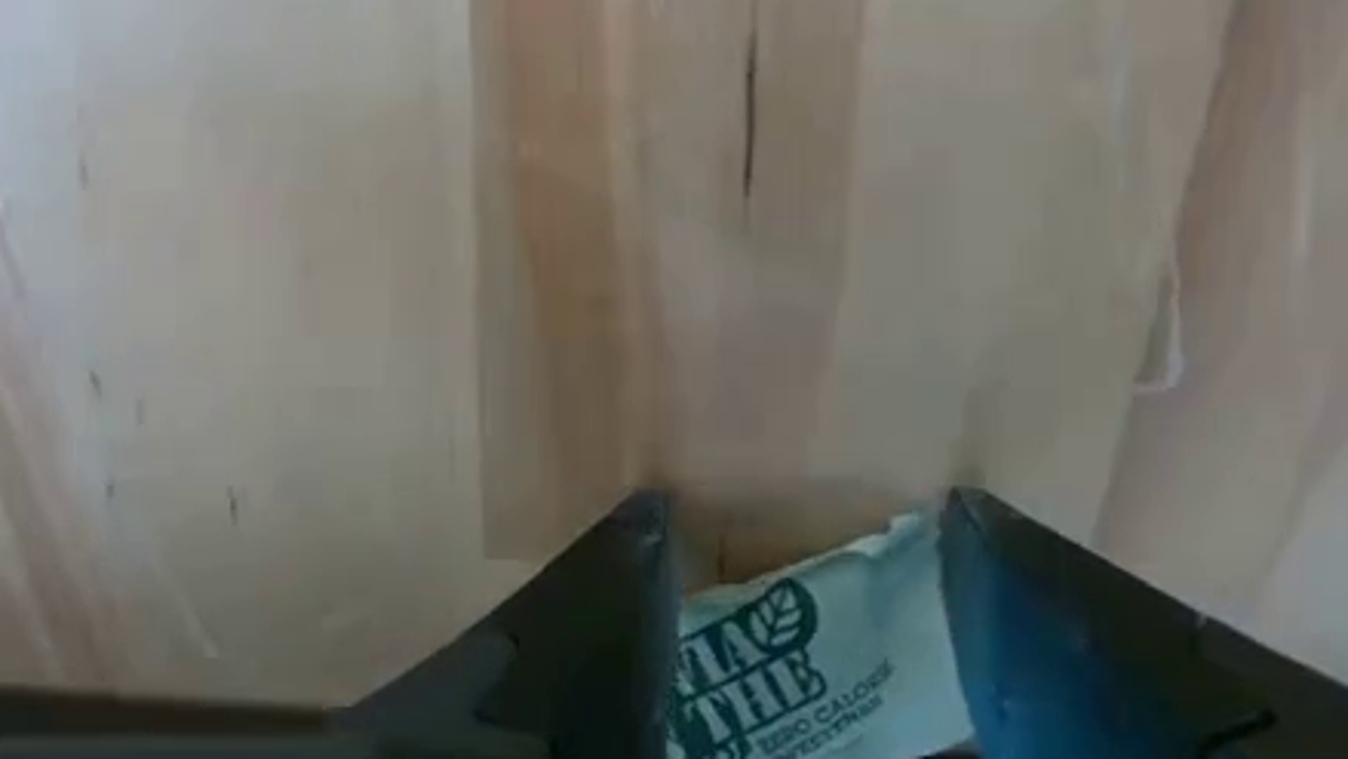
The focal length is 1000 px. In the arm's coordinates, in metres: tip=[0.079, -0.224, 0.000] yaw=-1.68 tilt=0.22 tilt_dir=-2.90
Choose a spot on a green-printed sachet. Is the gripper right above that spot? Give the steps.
Green-printed sachet: pixel (790, 689)
Going straight down, the gripper lands at: (813, 521)
Offset right in the picture ~ -0.002 m
Offset up in the picture ~ -0.023 m
Picture right, in the arm's axes = (cos(yaw), sin(yaw)) = (cos(-1.68), sin(-1.68)) = (-0.109, -0.994)
Picture up, in the arm's axes = (-sin(yaw), cos(yaw)) = (0.994, -0.109)
Move = offset right * picture right + offset up * picture up = -0.002 * (-0.109, -0.994) + (-0.023) * (0.994, -0.109) = (-0.023, 0.004) m
Target = tip + move = (0.079, -0.224) + (-0.023, 0.004) = (0.056, -0.220) m
Distance to move = sqrt((-0.023)**2 + 0.004**2) = 0.023 m
Lined up (within 0.02 m)? 0.023 >= 0.02, so no
